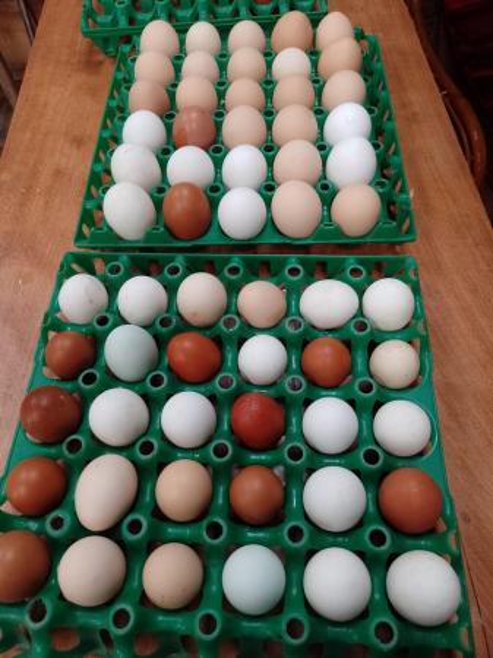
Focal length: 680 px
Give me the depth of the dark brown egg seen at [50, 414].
~0.488 m

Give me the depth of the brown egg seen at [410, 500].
~0.450 m

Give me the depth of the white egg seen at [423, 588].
~0.427 m

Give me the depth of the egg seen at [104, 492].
~0.459 m

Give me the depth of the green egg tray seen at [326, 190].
~0.605 m

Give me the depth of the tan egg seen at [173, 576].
~0.437 m

